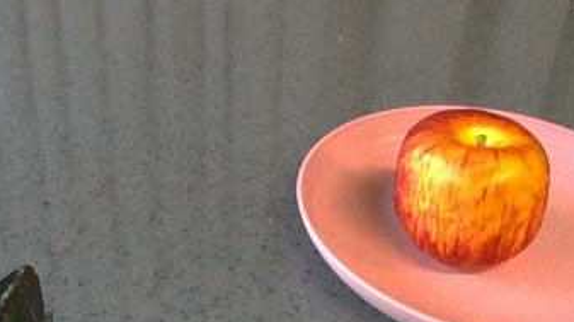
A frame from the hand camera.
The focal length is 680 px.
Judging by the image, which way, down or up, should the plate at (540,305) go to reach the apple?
Up
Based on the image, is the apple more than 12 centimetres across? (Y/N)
N
